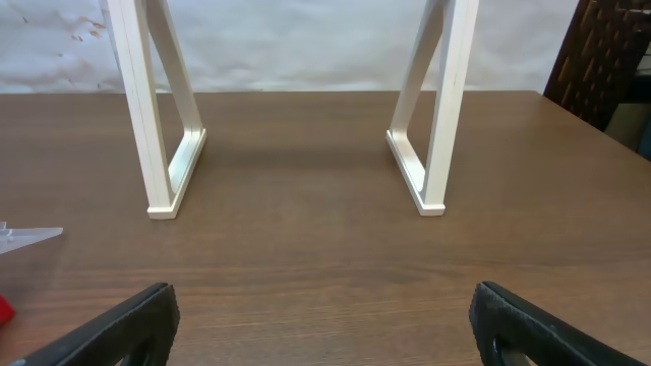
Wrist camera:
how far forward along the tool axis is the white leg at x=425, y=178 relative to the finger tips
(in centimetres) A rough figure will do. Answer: 25 cm
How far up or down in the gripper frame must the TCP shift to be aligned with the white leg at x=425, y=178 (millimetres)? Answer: 90 mm down
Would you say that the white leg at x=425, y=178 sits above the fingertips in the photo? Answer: yes
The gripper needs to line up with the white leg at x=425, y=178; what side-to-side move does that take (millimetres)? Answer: 105 mm to the right
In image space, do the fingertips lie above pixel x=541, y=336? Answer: yes
